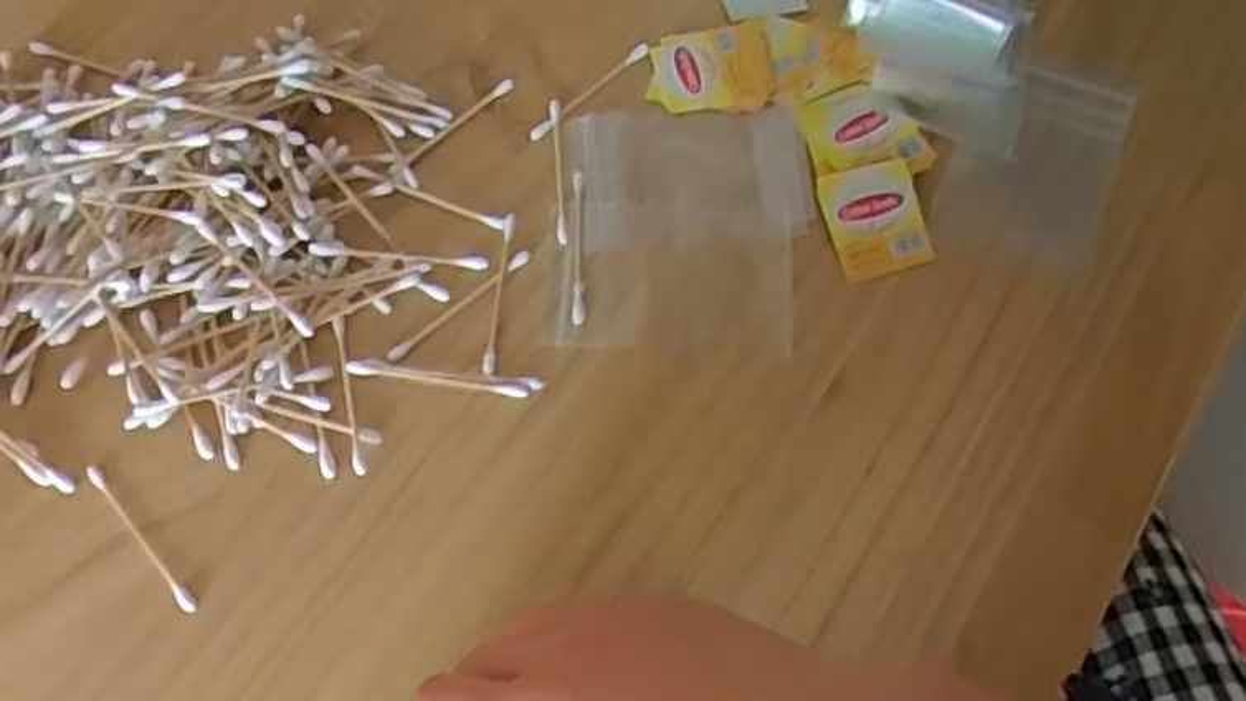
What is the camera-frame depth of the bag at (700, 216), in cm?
43.1
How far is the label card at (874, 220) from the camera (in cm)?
43.3
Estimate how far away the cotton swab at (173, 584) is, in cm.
37.2
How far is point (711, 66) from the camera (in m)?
0.47
